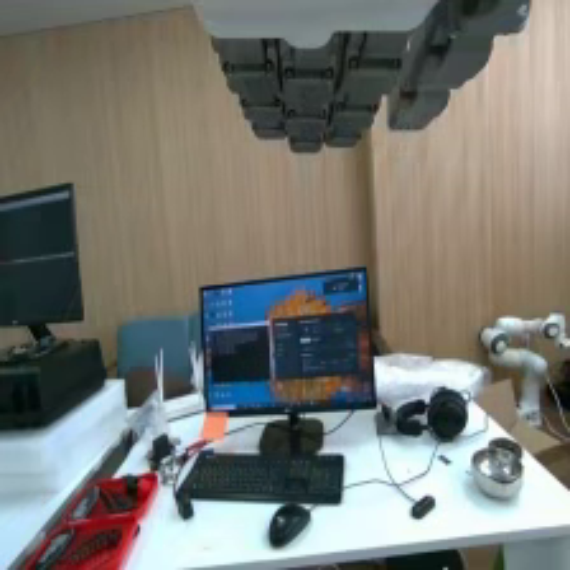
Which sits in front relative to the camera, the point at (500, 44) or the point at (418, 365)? The point at (418, 365)
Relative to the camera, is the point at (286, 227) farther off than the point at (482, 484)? Yes
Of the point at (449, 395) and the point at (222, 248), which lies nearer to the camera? The point at (449, 395)
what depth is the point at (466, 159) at Approximately 8.2 ft
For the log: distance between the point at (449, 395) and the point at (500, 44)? Approximately 7.8 ft
